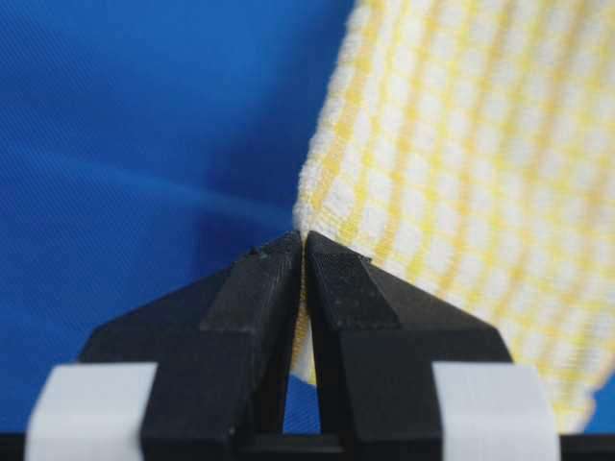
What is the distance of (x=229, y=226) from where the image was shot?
0.222 meters

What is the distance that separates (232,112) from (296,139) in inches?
1.01

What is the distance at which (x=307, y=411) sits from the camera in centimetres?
22.0

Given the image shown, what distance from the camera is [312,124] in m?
0.227

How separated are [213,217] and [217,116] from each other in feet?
0.121

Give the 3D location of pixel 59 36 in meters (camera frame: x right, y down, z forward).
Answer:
(-0.086, -0.070, 0.222)

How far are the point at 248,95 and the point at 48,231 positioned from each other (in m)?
0.087

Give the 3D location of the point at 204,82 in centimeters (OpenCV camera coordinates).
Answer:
(-3.4, -5.3, 22.4)

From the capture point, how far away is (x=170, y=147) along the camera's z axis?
221 millimetres

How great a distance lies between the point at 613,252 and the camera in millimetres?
197

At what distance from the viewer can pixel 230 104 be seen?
0.224m

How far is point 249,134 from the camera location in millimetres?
224

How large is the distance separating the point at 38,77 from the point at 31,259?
0.066 m

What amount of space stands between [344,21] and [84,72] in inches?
3.86

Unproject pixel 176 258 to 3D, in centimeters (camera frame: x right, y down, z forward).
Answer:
(-4.3, 1.1, 21.8)

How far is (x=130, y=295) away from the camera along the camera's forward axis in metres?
0.217

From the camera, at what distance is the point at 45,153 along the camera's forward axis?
219 millimetres

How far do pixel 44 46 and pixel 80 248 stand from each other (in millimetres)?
75
